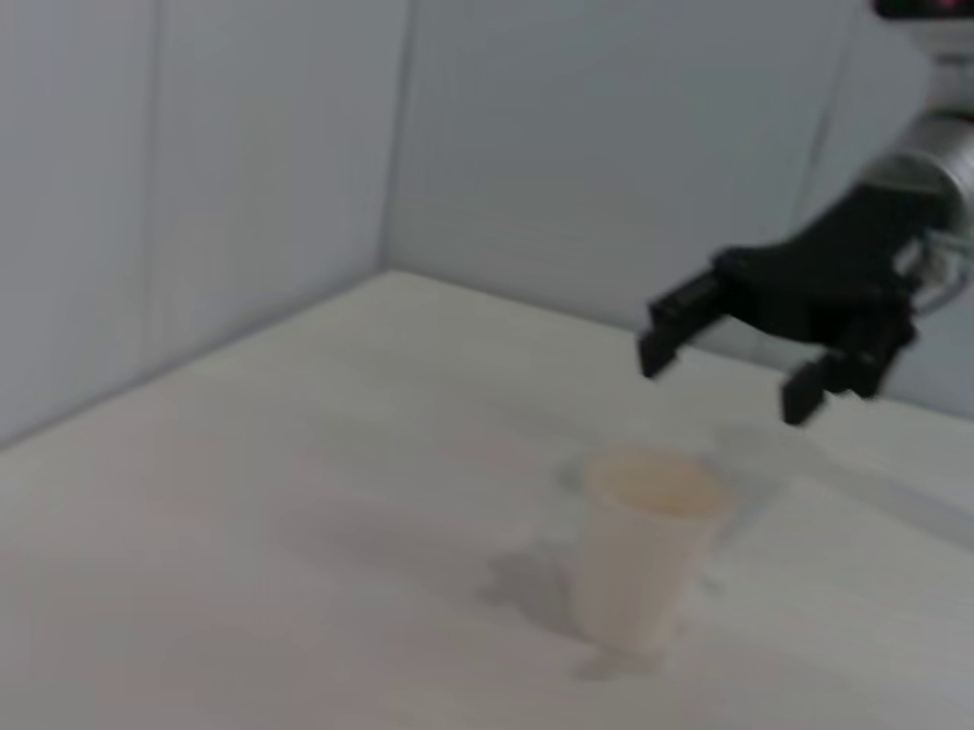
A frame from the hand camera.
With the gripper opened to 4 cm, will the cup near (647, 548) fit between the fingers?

nope

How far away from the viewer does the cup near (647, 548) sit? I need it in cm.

From the viewpoint of this photo, the cup near (647, 548) is 41.7 cm away.

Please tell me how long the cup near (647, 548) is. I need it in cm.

Judging from the image, the cup near (647, 548) is about 10.2 cm long.

